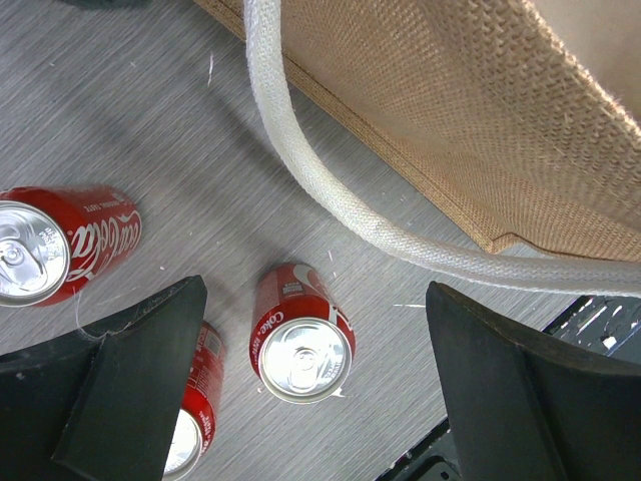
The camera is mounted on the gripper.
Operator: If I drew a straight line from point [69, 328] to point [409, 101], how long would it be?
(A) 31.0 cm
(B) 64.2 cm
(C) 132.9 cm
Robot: (A)
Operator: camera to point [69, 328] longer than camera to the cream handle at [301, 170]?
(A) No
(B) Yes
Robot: (B)
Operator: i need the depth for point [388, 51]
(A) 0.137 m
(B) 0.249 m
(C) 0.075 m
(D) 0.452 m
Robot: (A)
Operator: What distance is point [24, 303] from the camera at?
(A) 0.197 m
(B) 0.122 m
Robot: (A)
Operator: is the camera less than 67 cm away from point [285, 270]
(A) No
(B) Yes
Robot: (B)
